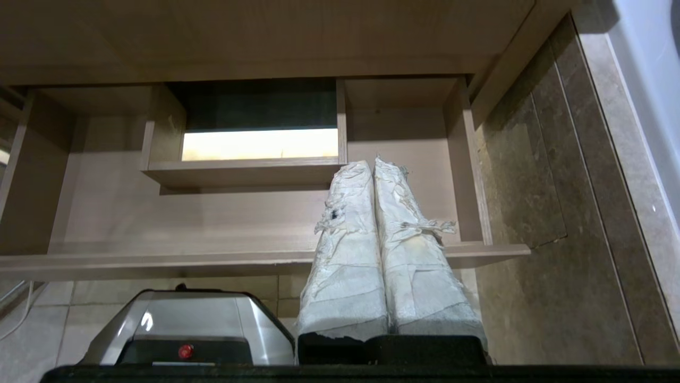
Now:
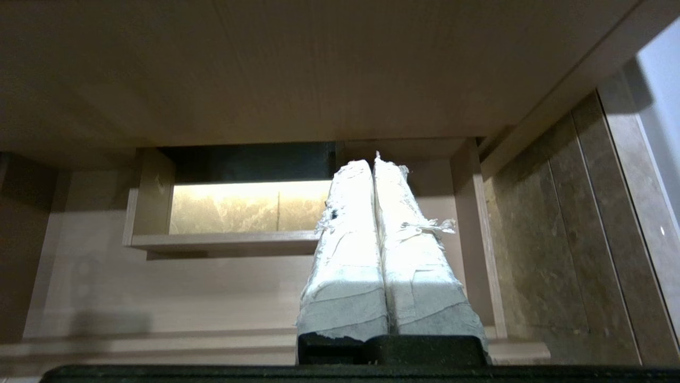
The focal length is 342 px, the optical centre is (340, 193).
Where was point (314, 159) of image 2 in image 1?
[316, 107]
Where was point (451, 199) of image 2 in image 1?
[444, 141]
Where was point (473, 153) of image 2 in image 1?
[463, 95]
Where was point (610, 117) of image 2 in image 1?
[582, 35]
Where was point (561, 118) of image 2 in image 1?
[541, 48]
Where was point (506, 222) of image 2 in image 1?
[495, 162]
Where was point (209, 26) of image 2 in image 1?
out of view
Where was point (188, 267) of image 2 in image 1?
[199, 200]
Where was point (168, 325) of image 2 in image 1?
[180, 252]
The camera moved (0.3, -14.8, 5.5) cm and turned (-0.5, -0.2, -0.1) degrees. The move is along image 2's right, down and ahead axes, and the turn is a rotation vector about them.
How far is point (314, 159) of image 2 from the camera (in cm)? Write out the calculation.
Same point in image 1: (316, 107)
Lens distortion: small
Without the rotation = (316, 107) rotated by (0.5, 0.2, 0.1) degrees = (317, 104)
Parallax in y = 104 − 159 = -55 px
Pixels from centre = 104 − 193 = -89 px
Depth = (focal length × move down − pixels from centre × move ahead) / parallax = (342 × (-14.8) − (-89) × 5.5) / (-55) = (-5061.6 − (-489.5)) / (-55) = -4572.1 / (-55) = 83.1 cm
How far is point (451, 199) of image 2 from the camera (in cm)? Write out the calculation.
Same point in image 1: (444, 141)
Lens distortion: small
Without the rotation = (444, 141) rotated by (0.5, 0.2, 0.1) degrees = (446, 138)
Parallax in y = 138 − 199 = -61 px
Pixels from centre = 138 − 193 = -55 px
Depth = (focal length × move down − pixels from centre × move ahead) / parallax = (342 × (-14.8) − (-55) × 5.5) / (-61) = (-5061.6 − (-302.5)) / (-61) = -4759.1 / (-61) = 78.0 cm
